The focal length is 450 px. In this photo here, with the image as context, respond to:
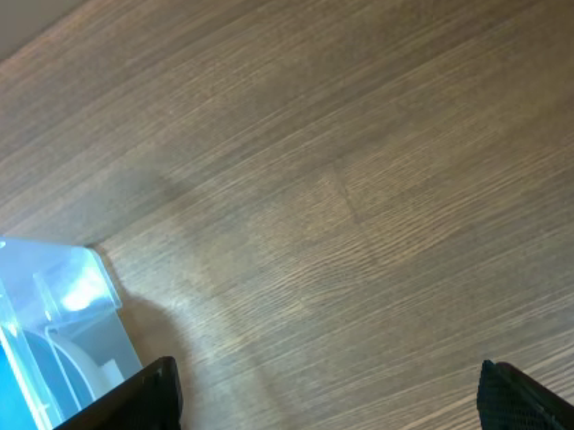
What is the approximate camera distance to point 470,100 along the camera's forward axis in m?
0.36

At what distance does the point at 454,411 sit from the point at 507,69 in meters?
0.29

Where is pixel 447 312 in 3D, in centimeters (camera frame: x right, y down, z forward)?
(13.2, 8.1, 35.2)

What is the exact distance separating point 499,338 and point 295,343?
6.74 inches

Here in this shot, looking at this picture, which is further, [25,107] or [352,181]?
[25,107]

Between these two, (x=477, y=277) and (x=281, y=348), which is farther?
(x=281, y=348)

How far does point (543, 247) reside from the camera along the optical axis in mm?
333

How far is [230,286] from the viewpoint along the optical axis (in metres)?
0.41

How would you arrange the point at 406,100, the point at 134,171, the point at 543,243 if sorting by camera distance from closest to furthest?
the point at 543,243, the point at 406,100, the point at 134,171

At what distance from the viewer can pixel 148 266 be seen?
44.0cm

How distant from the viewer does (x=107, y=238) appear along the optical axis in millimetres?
455

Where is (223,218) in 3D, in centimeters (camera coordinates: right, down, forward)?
(-5.6, 0.3, 41.9)

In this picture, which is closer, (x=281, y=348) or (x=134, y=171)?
(x=281, y=348)

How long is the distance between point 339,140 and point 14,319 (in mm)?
276

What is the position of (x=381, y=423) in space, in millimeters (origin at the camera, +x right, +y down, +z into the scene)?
(79, 175, 363)

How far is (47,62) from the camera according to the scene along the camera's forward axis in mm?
492

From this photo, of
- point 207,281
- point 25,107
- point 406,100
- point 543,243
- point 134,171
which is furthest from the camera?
point 25,107

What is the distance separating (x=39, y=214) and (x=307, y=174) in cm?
28.3

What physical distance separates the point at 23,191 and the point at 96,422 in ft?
1.60

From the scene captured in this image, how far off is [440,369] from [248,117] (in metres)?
0.28

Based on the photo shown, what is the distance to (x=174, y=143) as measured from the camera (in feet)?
1.45

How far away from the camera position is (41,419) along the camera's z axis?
0.31 metres

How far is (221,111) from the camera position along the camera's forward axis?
42.8 centimetres
